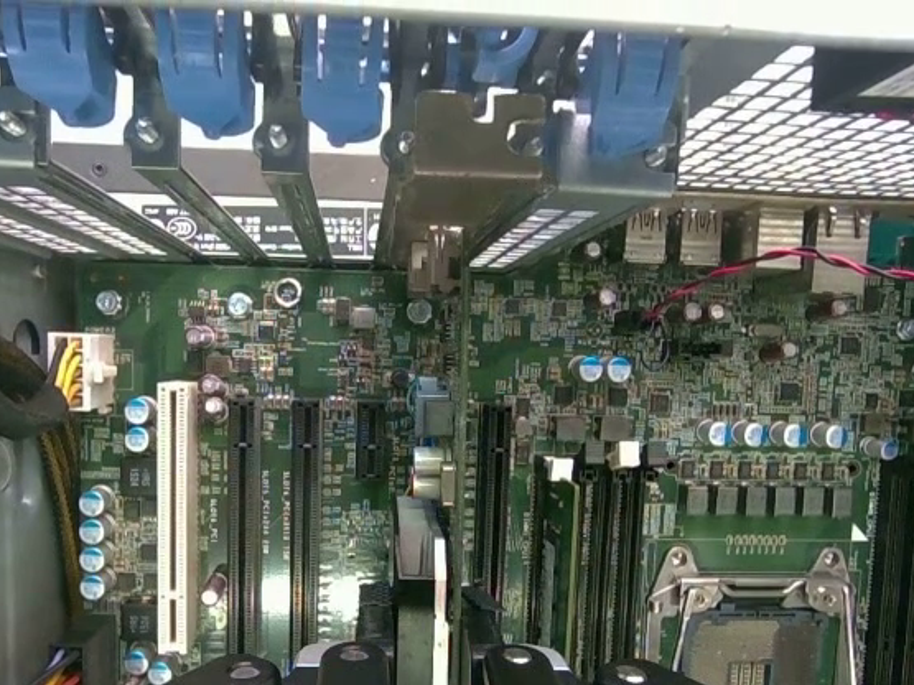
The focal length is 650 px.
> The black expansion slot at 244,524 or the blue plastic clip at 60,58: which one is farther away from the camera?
The black expansion slot.
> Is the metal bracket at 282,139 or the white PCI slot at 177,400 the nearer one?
The metal bracket.
